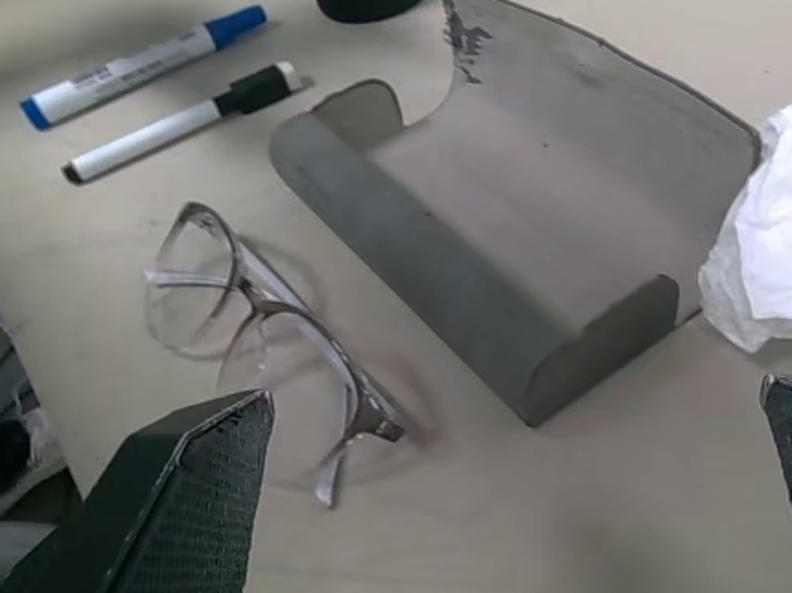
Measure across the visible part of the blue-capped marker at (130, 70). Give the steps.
Actual size ≈ 13.0 cm
Edges: (28, 117), (263, 10)
Size in pixels = √((263 − 28)² + (117 − 10)²) = 258 px
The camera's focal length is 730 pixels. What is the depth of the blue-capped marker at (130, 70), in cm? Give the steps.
Distance = focal length × actual size / size in pixels = 730 × 13.0 / 258 = 36.8 cm
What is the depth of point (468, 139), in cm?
29.6
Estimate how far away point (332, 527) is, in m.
0.197
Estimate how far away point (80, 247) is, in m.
0.294
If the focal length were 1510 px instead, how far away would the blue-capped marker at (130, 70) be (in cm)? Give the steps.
Distance = focal length × actual size / size in pixels = 1510 × 13.0 / 258 = 76.1 cm
